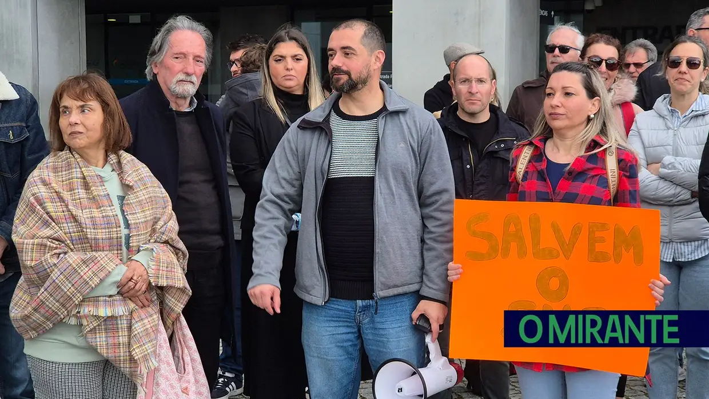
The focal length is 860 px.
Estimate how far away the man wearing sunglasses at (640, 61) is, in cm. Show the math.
Endpoints: (652, 43), (624, 72)
True size ≈ 34.9 cm
Apparent size = √((652 - 624)² + (72 - 43)²) = 40 px
Depth = focal length × true size / apparent size = 860 × 34.9 / 40 = 750.4 cm
